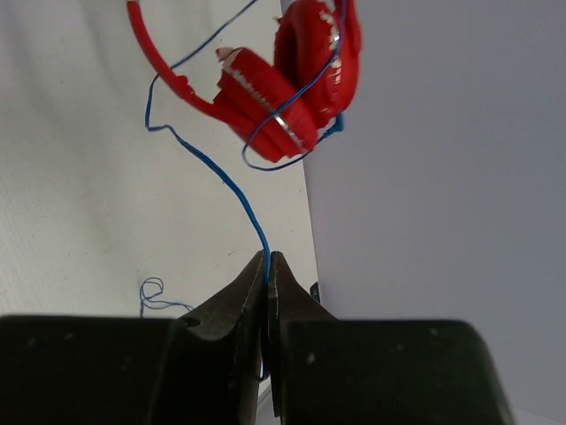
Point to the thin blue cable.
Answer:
(222, 177)

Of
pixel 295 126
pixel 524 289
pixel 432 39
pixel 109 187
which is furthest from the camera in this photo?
pixel 524 289

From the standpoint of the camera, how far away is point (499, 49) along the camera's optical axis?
0.454 m

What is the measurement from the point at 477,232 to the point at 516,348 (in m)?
0.208

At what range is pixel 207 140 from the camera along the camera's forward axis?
496mm

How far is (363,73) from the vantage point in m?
0.569

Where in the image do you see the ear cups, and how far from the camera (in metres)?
(292, 88), 0.232 metres

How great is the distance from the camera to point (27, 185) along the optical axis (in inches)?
12.87

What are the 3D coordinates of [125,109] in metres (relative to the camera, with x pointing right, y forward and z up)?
(-0.183, 0.399, 0.126)

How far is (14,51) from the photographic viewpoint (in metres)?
0.314

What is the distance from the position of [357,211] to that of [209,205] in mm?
293

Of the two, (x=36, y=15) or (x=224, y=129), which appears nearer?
(x=36, y=15)

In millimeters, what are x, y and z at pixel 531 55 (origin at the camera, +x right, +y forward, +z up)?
(317, 436, 207)

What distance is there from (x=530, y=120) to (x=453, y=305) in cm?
32.2

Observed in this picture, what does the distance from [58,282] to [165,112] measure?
9.17 inches

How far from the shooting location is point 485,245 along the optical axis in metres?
0.542

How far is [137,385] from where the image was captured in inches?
1.16

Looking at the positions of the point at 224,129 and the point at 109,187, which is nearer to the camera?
the point at 109,187

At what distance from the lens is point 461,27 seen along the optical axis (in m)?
0.471
